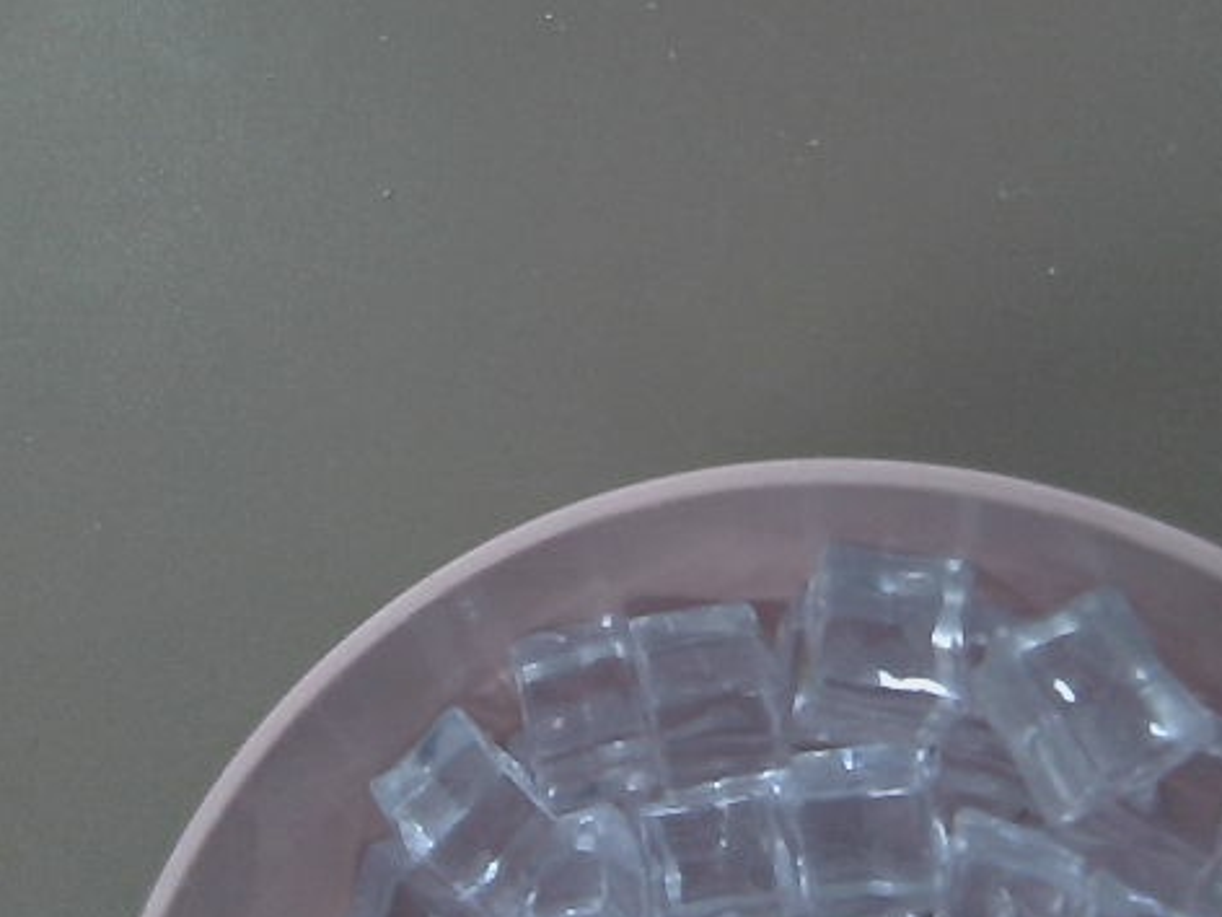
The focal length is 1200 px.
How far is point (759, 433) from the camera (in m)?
0.260
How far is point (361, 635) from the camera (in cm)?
16.5
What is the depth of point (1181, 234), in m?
0.248
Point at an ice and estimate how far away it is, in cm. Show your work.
Pixel: (1091, 716)
Edge pixels: (1039, 619), (1142, 790)
Size in the image = √((1142 - 1039)² + (790 - 619)²) = 200 px
True size ≈ 2.6 cm
Distance = focal length · true size / size in the image = 1200 · 2.6 / 200 = 15.6 cm
